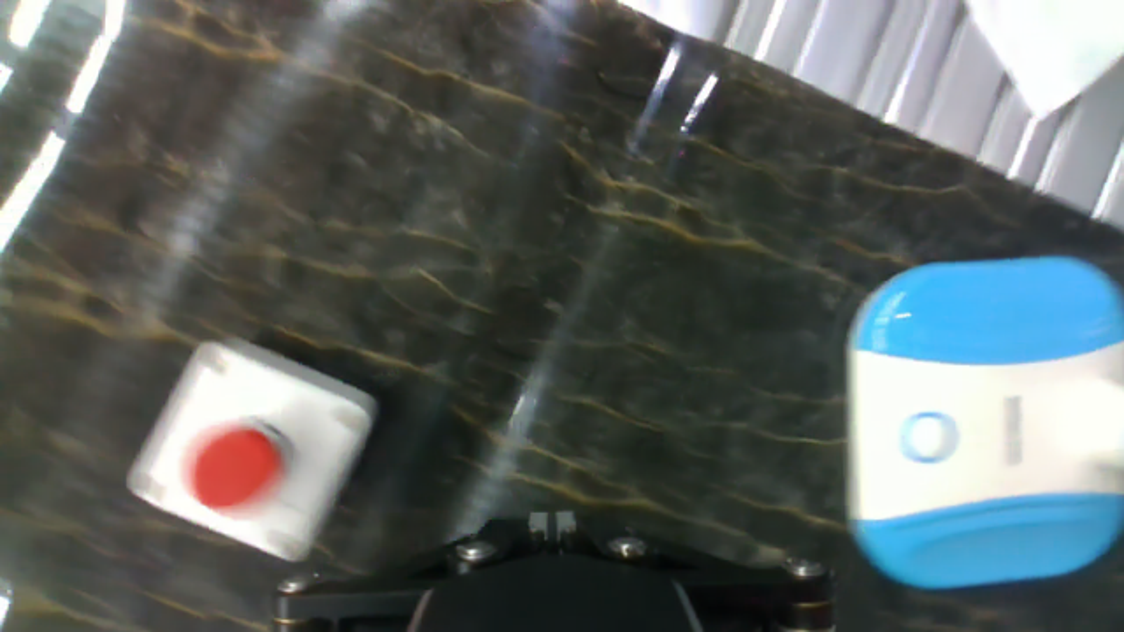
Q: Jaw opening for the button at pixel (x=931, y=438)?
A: About 1.1 inches
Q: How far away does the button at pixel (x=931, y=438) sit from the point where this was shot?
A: About 16.1 inches
